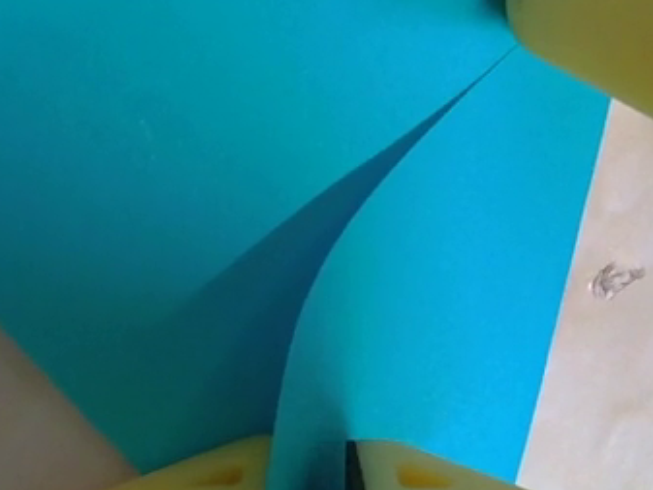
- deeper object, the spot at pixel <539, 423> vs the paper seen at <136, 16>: spot at pixel <539, 423>
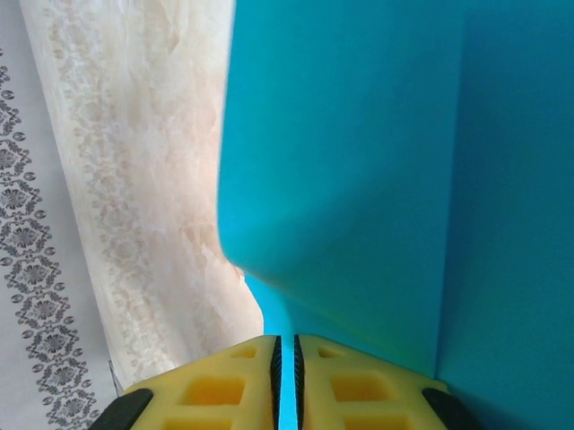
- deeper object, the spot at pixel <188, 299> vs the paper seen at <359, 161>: spot at pixel <188, 299>
